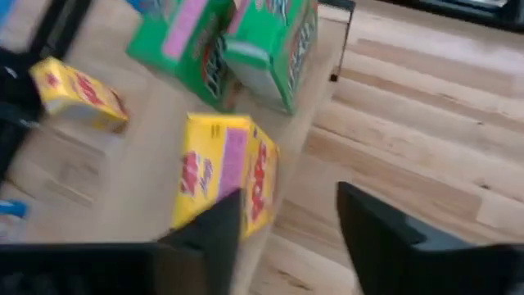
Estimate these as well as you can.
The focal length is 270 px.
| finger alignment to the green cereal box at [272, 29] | 1 cm to the left / 7 cm up |
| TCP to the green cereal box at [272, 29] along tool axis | 7 cm |
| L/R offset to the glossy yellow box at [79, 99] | 28 cm to the left |
